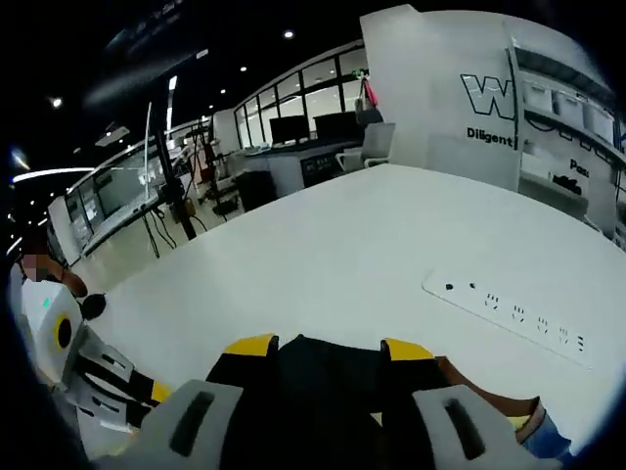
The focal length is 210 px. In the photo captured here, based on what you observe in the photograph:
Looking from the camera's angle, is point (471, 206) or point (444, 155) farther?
point (444, 155)

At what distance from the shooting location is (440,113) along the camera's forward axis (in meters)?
1.39

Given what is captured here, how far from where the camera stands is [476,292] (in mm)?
175

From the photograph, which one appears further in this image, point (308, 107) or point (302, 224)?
point (308, 107)

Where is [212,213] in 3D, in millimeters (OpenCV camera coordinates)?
(-1810, -509, 2958)

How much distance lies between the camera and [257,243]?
34.0cm

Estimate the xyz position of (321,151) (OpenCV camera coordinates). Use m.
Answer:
(-0.033, -0.908, 1.845)

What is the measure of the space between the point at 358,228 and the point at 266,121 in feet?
17.89

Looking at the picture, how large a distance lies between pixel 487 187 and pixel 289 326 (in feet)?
1.83

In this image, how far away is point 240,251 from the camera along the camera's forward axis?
330 millimetres

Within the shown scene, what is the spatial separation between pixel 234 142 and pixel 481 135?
6.29 m

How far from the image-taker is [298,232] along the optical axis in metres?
0.34

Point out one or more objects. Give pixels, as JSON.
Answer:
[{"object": "white power strip", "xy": [509, 311]}, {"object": "collar", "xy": [489, 399]}]

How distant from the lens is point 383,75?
155.4cm

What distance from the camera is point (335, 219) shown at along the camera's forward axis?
362 mm

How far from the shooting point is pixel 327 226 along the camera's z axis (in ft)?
1.14

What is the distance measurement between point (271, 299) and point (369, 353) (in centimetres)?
12.7

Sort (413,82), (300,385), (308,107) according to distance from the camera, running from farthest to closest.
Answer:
1. (308,107)
2. (413,82)
3. (300,385)
